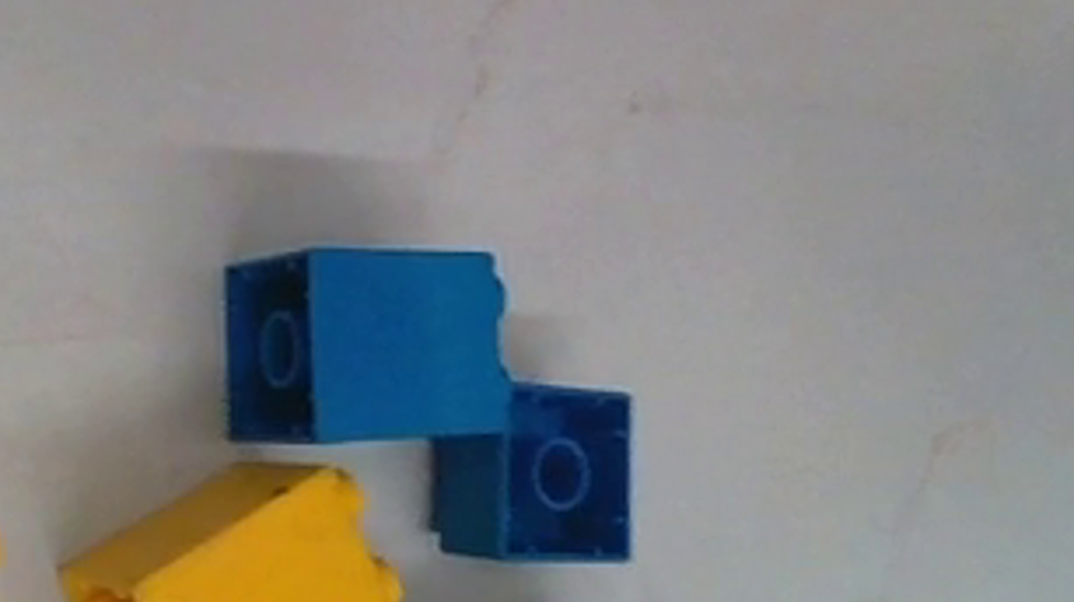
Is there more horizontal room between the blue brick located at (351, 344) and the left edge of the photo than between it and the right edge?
no
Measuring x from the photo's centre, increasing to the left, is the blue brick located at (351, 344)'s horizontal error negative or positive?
positive
